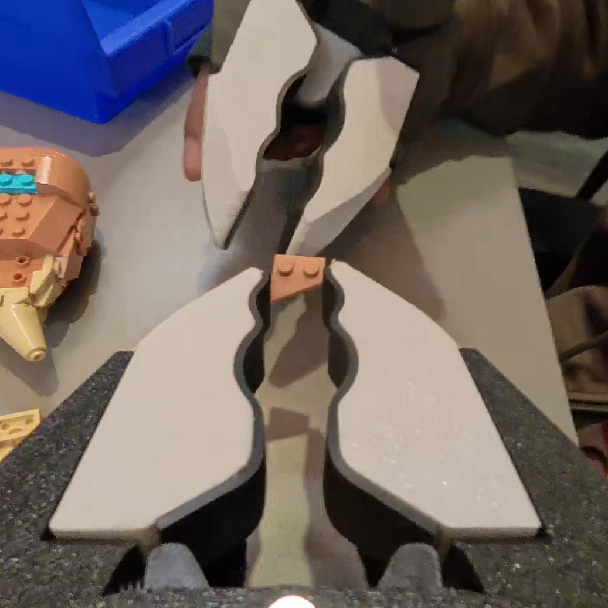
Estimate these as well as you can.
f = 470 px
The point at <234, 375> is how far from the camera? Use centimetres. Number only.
8.9

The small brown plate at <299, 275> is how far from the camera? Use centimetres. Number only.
14.5

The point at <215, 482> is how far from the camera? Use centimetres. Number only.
6.9

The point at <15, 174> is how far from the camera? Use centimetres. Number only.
19.2

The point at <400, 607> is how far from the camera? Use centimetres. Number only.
5.1

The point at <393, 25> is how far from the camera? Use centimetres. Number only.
17.6

